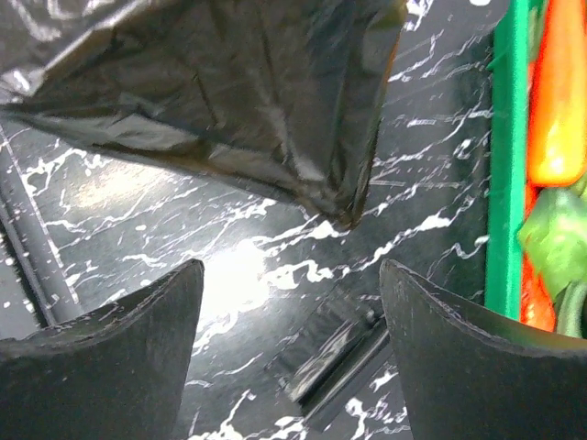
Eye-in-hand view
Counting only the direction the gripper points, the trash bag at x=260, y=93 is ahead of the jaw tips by 0.016 m.
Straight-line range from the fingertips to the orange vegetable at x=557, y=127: 0.261 m.
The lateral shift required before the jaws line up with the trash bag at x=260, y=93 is 0.009 m to the left.
